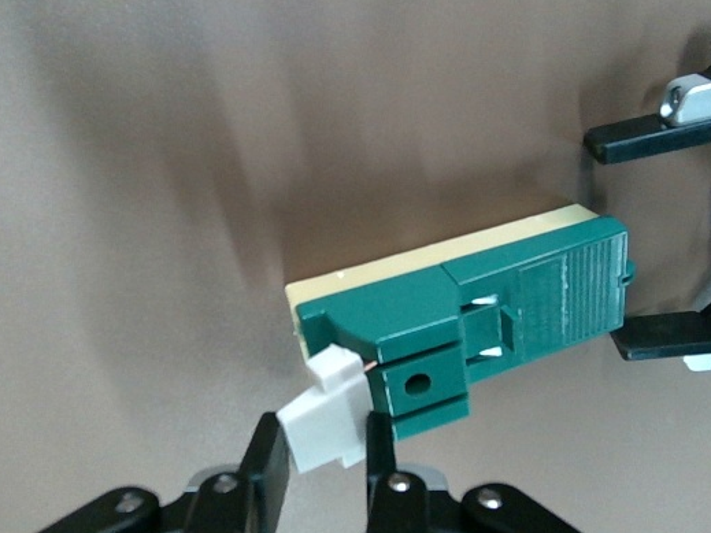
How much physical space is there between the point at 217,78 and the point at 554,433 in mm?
218

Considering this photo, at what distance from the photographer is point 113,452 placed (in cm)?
19.9

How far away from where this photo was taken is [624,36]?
18.6 cm

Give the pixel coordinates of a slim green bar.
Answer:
[480, 310]

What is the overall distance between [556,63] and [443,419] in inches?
5.06

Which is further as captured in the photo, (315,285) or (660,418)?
(660,418)

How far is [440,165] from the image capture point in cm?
18.7

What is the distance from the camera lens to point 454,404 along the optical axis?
6.76 inches

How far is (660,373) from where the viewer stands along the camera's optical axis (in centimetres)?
26.0

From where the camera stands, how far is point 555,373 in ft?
0.79

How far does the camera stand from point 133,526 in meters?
0.10

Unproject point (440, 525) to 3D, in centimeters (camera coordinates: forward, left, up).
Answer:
(11.0, -1.8, -5.4)

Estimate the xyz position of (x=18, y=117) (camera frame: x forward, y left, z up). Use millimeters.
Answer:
(149, 96, 42)

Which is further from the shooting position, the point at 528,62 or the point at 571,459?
the point at 571,459

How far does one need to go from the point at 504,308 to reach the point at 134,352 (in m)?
0.13

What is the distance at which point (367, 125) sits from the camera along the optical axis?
175mm

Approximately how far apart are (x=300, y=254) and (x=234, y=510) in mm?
95

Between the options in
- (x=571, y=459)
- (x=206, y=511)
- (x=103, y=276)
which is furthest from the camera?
(x=571, y=459)

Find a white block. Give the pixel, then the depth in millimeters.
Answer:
(326, 426), 157 millimeters
